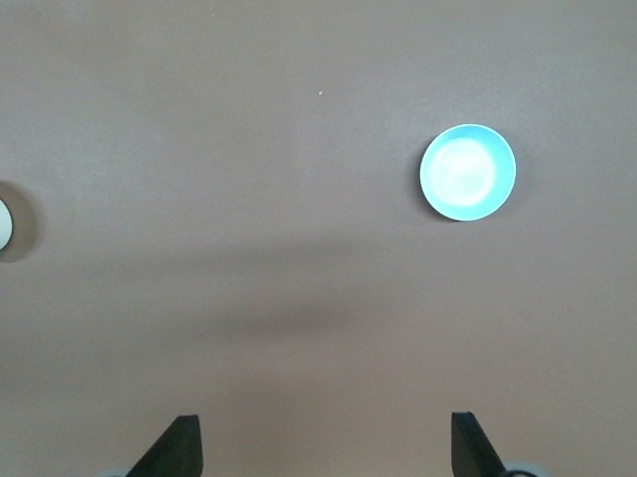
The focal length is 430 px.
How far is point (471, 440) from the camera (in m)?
0.13
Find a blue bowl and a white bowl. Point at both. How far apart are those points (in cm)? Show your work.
Blue bowl: at (467, 173), depth ≈ 57.0 cm
White bowl: at (3, 224), depth ≈ 61.4 cm
Difference across the image ≈ 66.5 cm
Depth difference = 61.4 − 57.0 = 4.4 cm
Total distance = √(difference across the image² + depth difference²) = √(66.5² + 4.4²) = 66.6 cm
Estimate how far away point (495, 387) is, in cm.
63.6
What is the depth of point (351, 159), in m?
0.58
